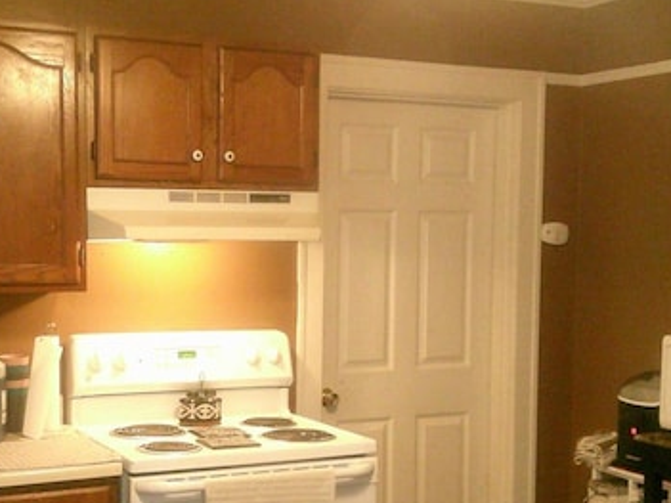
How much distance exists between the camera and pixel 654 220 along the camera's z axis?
3.86 metres

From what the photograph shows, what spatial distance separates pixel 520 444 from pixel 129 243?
1764mm

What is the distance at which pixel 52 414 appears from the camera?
3.07 meters

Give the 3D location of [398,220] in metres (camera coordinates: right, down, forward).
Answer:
(0.24, -0.12, 3.90)

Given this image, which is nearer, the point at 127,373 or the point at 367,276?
the point at 127,373

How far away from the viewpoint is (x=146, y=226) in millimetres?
2940

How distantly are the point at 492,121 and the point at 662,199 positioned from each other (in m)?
0.72

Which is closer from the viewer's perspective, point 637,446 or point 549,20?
point 637,446

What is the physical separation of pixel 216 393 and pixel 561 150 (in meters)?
1.74

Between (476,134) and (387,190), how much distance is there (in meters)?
0.49

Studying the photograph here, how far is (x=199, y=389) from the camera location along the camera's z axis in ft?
11.0

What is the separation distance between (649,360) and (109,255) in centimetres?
205

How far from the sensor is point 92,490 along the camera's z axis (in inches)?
107

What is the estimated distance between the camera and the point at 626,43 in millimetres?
3991

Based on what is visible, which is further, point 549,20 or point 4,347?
point 549,20

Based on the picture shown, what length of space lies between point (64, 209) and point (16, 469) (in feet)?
2.56

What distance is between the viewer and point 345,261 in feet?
12.4

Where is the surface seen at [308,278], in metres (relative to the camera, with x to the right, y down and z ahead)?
(-0.10, 0.10, 3.63)

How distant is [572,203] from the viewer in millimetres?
4163

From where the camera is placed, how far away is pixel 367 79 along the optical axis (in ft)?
12.2

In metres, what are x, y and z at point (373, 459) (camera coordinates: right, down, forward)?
(0.12, 0.63, 3.04)
